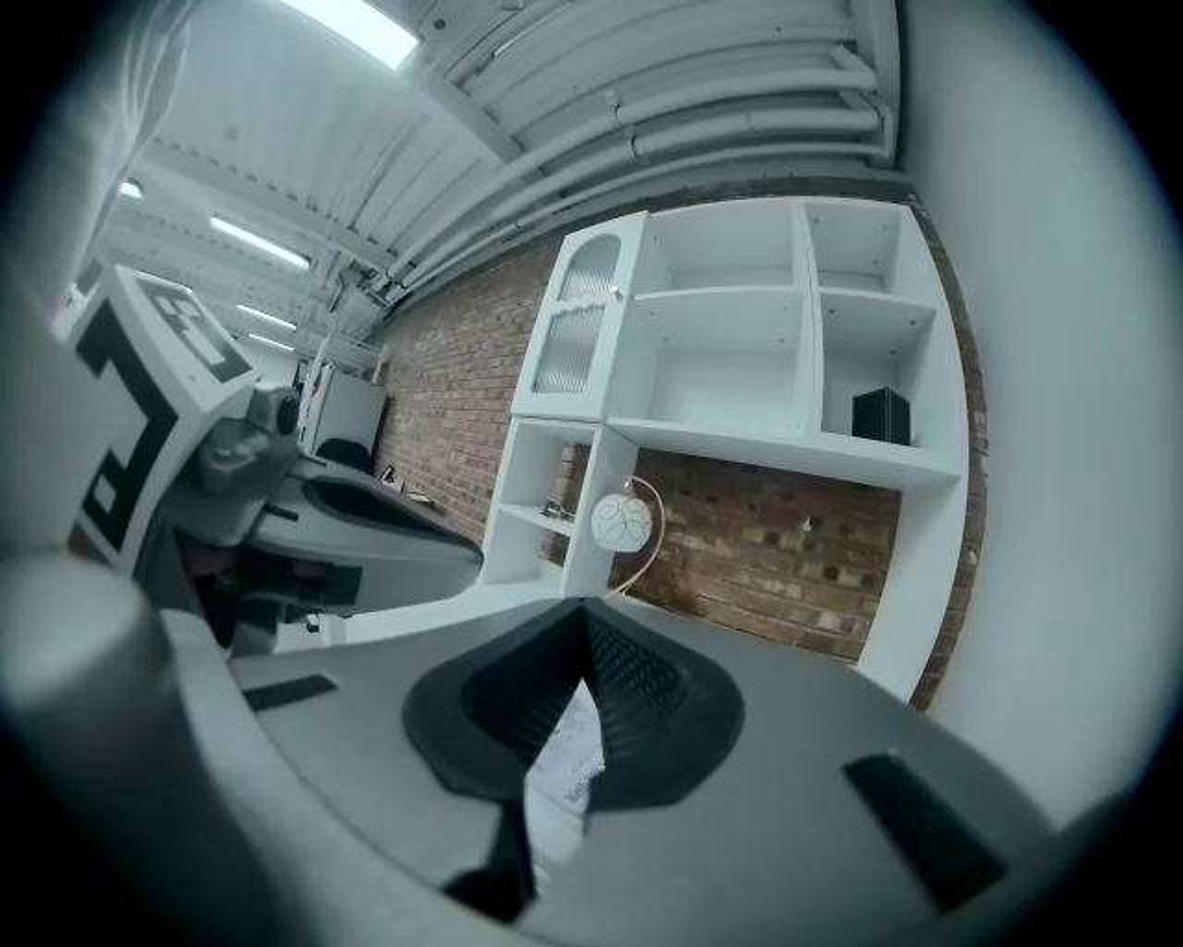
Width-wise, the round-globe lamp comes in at thirteen centimetres.
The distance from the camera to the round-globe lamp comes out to fifty-four centimetres.
